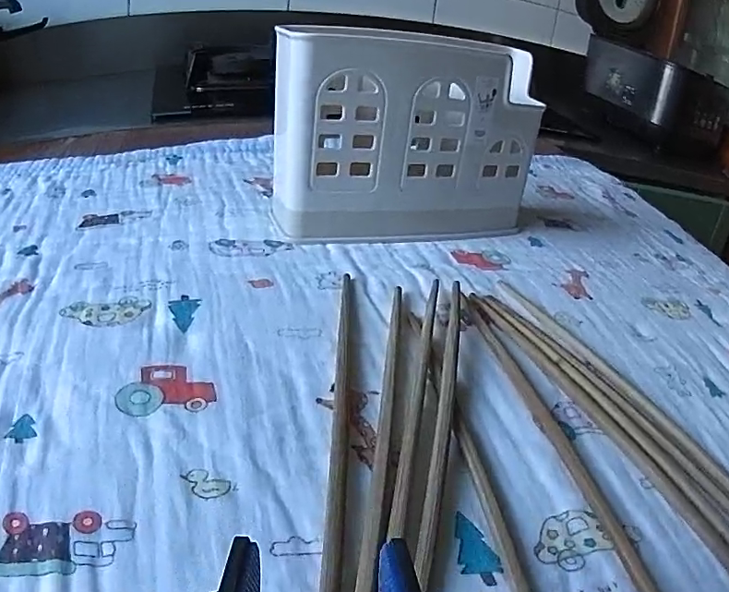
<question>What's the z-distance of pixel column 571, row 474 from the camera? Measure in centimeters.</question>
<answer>It's roughly 22.6 cm from the lens.</answer>
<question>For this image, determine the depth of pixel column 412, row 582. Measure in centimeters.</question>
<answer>That's 9.5 cm.</answer>
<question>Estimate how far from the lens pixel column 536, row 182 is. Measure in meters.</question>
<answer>0.584 m, roughly.</answer>
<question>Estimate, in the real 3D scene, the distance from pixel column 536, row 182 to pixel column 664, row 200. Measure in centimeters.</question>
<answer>I get 51.0 cm.</answer>
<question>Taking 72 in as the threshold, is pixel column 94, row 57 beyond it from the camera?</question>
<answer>no</answer>
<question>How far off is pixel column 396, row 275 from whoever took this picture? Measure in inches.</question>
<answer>Approximately 13.9 in.</answer>
